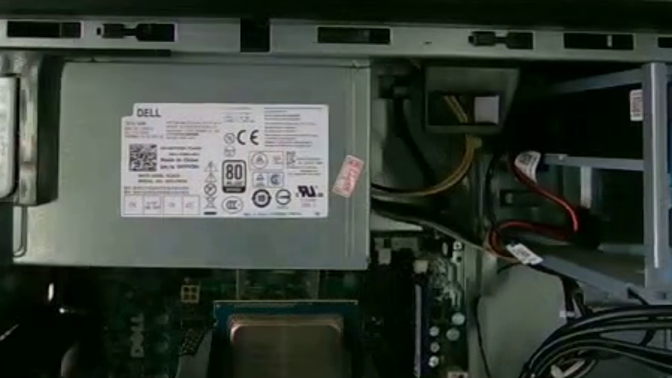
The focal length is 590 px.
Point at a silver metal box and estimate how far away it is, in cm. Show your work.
Position in the image: (271, 129)
Edge pixels: (58, 162), (342, 165)
Span in pixels = sqrt((342 - 58)^2 + (165 - 162)^2) = 284 px
Physical span ≈ 10.6 cm
Depth = focal length * physical span / span in pixels = 590 * 10.6 / 284 = 22.0 cm
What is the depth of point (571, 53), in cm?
21.8
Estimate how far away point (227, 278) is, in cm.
36.2
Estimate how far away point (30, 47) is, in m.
0.213
